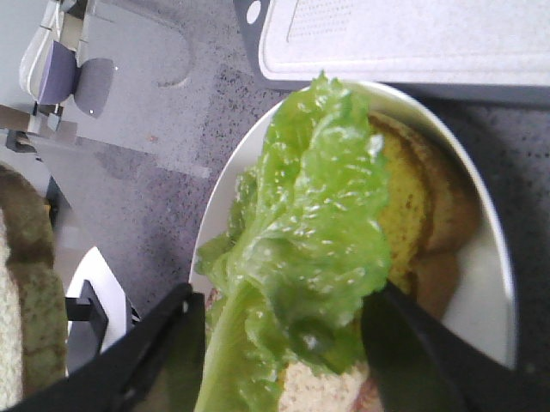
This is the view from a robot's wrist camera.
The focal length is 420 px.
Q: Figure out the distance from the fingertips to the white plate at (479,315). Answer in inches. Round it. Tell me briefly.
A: 2 in, roughly.
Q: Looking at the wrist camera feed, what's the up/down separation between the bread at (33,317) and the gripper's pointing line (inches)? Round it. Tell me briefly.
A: Should be 1 in down.
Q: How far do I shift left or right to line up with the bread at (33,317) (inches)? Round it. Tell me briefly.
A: 4 in left, more or less.
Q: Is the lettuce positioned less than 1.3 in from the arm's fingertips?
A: Yes
